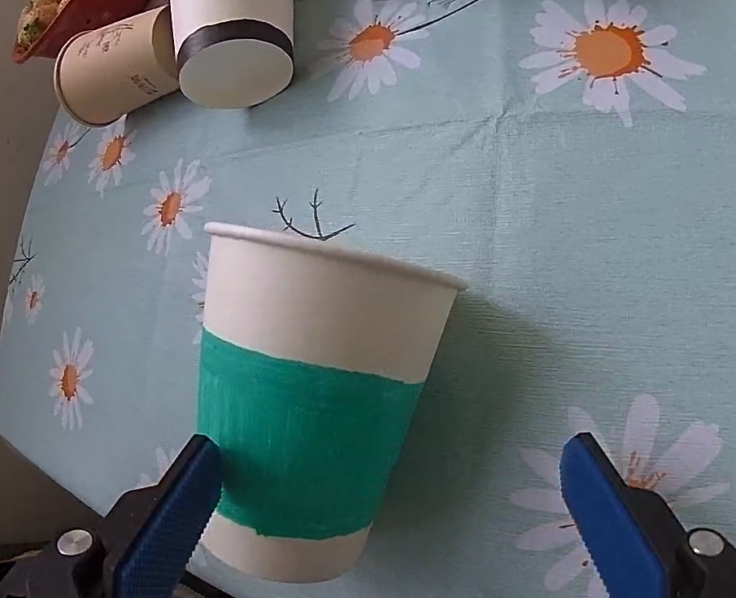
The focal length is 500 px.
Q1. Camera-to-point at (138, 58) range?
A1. 233 mm from the camera.

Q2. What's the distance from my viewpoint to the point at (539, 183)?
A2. Depth: 155 mm.

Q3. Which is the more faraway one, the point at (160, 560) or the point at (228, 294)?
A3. It would be the point at (228, 294).

